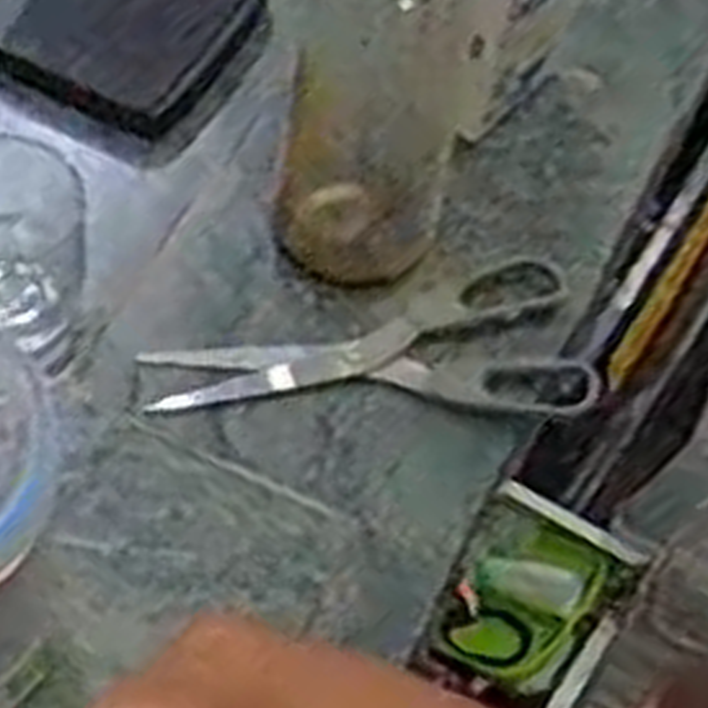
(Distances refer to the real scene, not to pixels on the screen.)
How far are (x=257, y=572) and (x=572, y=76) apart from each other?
33.6cm

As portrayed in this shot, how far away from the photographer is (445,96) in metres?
0.82

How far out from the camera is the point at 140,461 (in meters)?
0.71

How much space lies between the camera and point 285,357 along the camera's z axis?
2.480 ft

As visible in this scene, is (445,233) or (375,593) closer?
(375,593)

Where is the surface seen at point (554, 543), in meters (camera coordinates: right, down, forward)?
(0.114, 0.109, 0.955)

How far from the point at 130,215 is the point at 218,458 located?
0.13 metres

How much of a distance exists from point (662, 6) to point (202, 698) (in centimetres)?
64.3

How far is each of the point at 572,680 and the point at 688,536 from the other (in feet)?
1.65

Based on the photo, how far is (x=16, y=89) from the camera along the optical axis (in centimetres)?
83.5

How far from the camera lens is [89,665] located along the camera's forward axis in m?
0.66

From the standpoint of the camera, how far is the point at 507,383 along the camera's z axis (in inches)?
29.98

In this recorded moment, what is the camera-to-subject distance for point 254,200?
0.81 m

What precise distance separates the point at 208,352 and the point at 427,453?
11.0 centimetres

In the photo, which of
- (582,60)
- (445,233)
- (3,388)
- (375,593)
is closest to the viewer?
(3,388)

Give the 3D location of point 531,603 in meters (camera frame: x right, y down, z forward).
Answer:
(0.100, 0.142, 0.950)

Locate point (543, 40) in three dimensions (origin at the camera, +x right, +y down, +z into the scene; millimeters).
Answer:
(97, -162, 877)

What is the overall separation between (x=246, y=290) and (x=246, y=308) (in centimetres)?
1.1

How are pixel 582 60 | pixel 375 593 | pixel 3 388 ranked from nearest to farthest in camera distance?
pixel 3 388, pixel 375 593, pixel 582 60

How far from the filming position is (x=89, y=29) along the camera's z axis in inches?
33.41

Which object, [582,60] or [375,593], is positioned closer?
[375,593]

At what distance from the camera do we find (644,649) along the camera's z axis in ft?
4.94

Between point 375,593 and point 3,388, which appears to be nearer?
point 3,388
